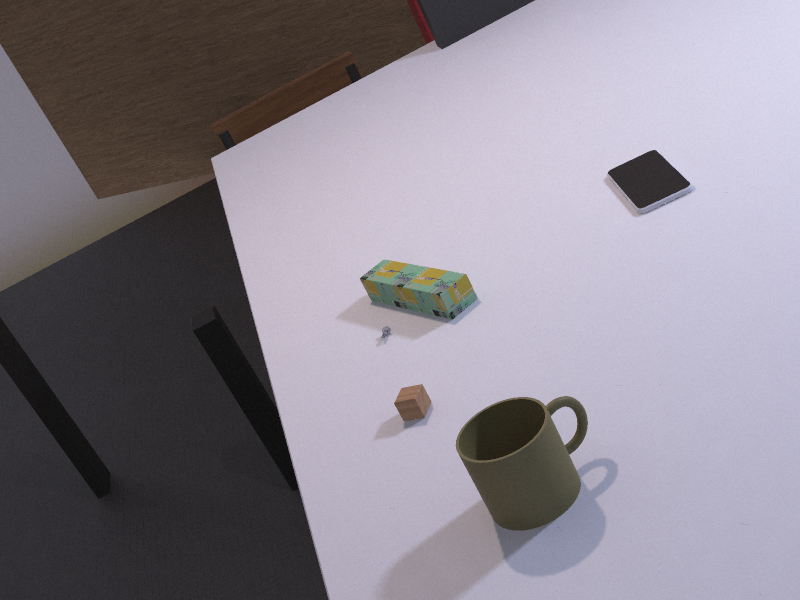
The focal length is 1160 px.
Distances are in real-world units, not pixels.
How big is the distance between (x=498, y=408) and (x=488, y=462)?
0.282ft

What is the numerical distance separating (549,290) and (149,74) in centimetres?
462.2

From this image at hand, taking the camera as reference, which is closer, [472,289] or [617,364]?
[617,364]

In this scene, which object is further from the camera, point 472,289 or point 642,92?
point 642,92

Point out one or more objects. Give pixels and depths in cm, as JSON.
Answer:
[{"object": "mug", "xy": [529, 471], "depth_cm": 102.0}, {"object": "box", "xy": [419, 288], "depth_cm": 147.7}]

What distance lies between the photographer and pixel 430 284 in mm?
1473

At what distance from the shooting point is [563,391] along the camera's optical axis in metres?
1.211

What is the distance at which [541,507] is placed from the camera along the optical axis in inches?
40.81

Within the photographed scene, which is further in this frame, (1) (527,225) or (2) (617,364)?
(1) (527,225)

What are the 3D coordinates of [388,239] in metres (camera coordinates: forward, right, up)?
(1.763, -0.018, 0.092)

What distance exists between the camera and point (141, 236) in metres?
5.512

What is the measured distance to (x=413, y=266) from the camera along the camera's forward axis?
5.059 feet

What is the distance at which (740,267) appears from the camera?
1.263 m

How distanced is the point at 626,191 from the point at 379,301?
0.363 m

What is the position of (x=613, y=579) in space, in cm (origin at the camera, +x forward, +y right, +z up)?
(95.0, 17.5, -23.0)

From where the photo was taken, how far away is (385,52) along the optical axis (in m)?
4.907

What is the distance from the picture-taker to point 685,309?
124.0 centimetres

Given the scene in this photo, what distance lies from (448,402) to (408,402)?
0.152 feet
